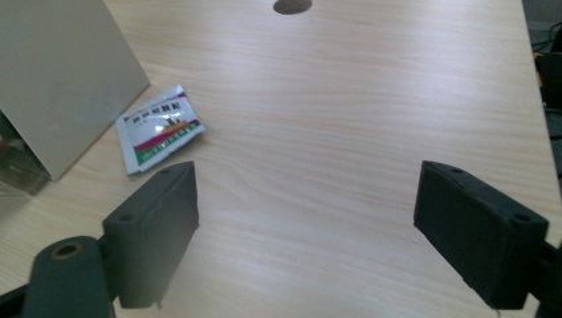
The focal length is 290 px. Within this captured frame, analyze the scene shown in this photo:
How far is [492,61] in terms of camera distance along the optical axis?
261mm

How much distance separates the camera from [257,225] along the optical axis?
0.631ft

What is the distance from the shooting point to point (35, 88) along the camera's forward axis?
0.661ft

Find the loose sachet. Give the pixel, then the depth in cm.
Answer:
(159, 127), 24.5 cm

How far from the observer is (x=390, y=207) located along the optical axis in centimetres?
19.0

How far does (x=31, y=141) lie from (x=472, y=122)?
33.2cm

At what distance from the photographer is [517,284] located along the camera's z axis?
6.7 cm

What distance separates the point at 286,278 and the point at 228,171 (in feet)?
0.298

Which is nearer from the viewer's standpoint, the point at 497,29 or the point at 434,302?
the point at 434,302

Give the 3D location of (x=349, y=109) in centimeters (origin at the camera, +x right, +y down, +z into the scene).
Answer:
(5.8, -4.2, 24.5)

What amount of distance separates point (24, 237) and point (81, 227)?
0.041 m

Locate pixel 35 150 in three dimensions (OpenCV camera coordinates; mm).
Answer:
(-182, -6, 211)

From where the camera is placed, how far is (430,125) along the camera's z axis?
22.6 centimetres

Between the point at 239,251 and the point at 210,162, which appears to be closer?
the point at 239,251

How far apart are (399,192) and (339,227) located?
0.049 meters

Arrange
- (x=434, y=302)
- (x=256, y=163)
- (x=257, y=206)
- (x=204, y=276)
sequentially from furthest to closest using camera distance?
(x=256, y=163)
(x=257, y=206)
(x=204, y=276)
(x=434, y=302)

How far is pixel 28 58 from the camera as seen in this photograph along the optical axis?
0.636ft

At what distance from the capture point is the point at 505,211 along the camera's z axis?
0.067 m
